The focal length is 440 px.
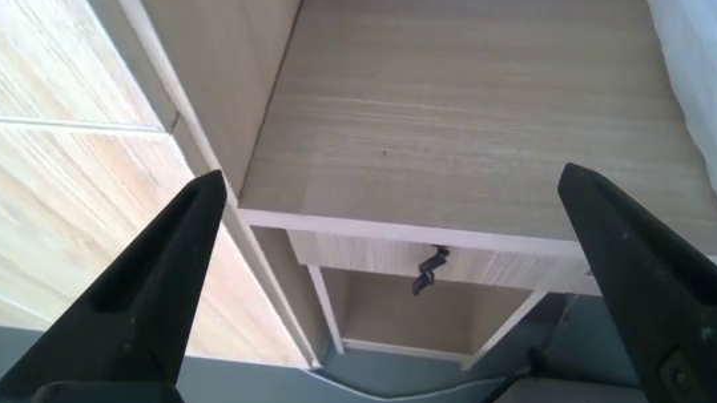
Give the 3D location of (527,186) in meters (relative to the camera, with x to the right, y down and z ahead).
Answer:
(0.134, -0.011, 0.347)

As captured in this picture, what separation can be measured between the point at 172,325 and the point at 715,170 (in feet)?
1.33

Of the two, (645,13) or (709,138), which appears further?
(645,13)

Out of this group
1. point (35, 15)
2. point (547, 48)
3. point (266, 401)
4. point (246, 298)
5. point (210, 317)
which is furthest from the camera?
point (266, 401)

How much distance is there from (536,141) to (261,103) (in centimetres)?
23.8

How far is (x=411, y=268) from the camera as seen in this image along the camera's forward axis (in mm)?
430

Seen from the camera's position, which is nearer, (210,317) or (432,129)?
(432,129)

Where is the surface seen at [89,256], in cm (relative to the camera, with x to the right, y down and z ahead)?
(-26.8, 5.5, 42.3)

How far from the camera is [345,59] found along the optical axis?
1.396ft

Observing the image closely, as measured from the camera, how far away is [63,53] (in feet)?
0.66

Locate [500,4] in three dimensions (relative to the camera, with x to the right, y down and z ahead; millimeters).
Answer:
(151, -210, 462)

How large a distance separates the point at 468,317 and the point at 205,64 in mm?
729

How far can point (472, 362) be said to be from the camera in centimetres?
83.0

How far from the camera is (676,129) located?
1.226 feet

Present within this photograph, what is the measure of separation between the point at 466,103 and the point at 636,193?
15.5cm

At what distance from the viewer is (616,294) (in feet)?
0.33

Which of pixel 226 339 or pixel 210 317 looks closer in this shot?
pixel 210 317

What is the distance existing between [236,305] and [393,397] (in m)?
0.49

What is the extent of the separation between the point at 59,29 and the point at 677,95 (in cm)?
45.5

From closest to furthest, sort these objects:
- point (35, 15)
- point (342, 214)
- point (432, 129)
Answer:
point (35, 15) < point (342, 214) < point (432, 129)

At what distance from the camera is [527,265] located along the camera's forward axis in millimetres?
396

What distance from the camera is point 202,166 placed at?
11.41 inches

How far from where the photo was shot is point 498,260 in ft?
1.29
